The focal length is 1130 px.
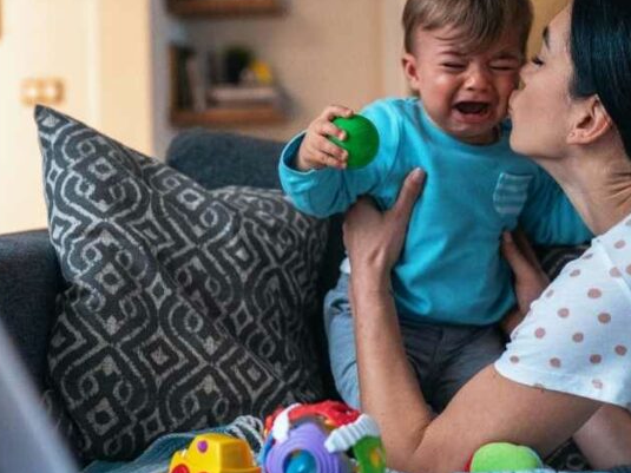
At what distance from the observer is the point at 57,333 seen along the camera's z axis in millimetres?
1454

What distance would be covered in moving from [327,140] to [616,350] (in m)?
0.53

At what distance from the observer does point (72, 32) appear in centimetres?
462

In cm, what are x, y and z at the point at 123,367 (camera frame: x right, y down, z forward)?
(-25, 17, 146)

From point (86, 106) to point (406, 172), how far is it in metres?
3.11

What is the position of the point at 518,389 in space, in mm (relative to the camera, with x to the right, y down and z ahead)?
(217, 164, 1205)

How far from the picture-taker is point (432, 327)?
1734 millimetres

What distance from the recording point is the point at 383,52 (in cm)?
477

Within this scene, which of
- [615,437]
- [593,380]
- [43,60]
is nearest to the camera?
[593,380]

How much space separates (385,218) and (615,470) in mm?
496

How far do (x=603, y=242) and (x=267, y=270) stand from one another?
0.61m

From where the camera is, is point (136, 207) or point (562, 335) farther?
point (136, 207)

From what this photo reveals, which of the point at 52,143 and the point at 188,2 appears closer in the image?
the point at 52,143

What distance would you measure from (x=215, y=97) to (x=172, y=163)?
9.29ft

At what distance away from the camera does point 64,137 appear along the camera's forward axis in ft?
5.19

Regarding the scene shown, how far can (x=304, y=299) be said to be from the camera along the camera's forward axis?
1.77 m

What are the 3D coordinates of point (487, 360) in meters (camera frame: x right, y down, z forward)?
(0.26, 0.19, 1.70)

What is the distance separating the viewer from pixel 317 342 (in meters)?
1.84

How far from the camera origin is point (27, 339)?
141 centimetres

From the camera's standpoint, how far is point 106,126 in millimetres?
4529

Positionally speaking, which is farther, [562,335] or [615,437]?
[615,437]

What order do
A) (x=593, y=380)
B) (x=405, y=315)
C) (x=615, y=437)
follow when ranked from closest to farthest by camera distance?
1. (x=593, y=380)
2. (x=615, y=437)
3. (x=405, y=315)

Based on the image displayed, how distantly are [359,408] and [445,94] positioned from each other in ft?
1.58
